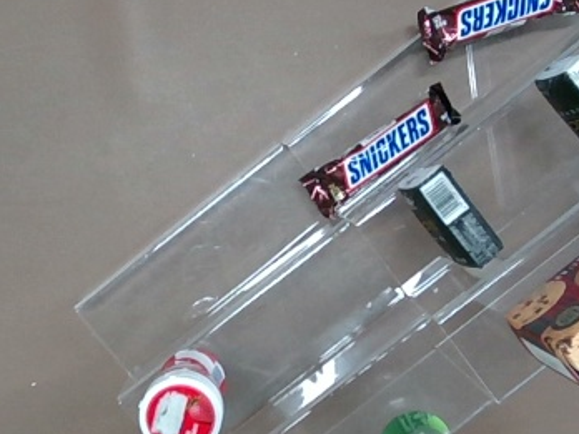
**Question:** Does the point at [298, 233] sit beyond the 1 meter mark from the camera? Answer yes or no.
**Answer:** No

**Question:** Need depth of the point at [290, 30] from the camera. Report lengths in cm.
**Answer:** Approximately 58.4 centimeters

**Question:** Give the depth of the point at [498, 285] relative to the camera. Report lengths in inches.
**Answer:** Approximately 18.9 inches

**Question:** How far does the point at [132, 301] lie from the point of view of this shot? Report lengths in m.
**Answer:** Approximately 0.582 meters

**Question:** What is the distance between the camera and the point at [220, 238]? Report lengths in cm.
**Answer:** Approximately 58.2 centimeters

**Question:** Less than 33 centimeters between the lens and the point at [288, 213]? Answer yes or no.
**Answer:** No

